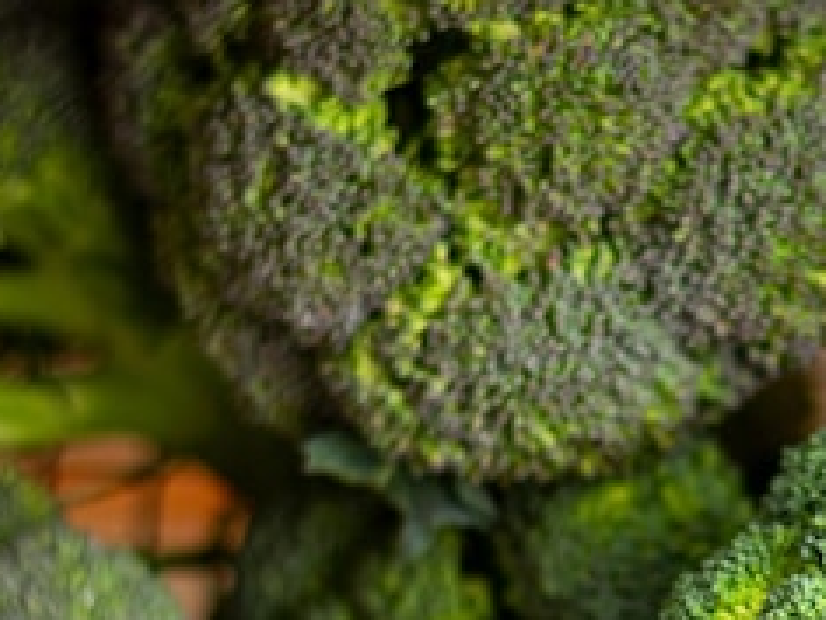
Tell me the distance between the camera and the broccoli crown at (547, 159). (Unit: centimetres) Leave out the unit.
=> 66.9
